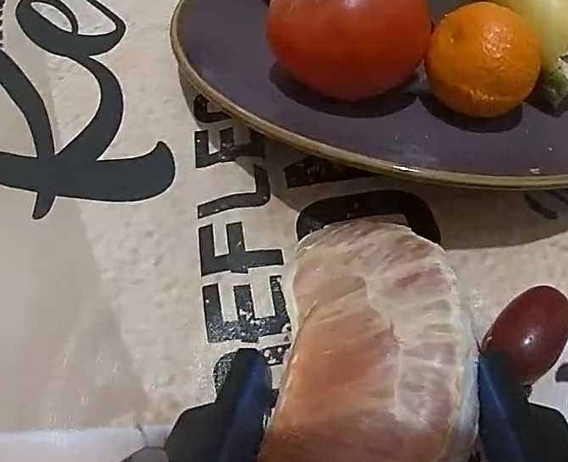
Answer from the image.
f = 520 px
**camera to the spot at (330, 166) distance pls
Answer in a sentence.**
The z-distance from the camera to the spot at (330, 166) is 15.8 cm.

**What's the straight distance from the spot at (330, 166) over to the spot at (306, 291)? Answer in a sentence.**
A straight line from the spot at (330, 166) to the spot at (306, 291) would be 4.6 cm long.

**Relative to the spot at (325, 441), how far back does the spot at (177, 309) sit? Answer in a sentence.**
With the spot at (325, 441) set to zero depth, the spot at (177, 309) sits at 3.5 cm.

**Assess if the spot at (58, 122) is at a larger distance from the camera than the spot at (563, 16). Return a boolean.**
True

